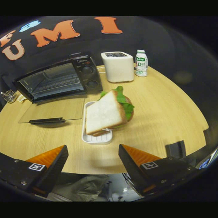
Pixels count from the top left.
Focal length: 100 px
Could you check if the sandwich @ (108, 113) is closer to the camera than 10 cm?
no

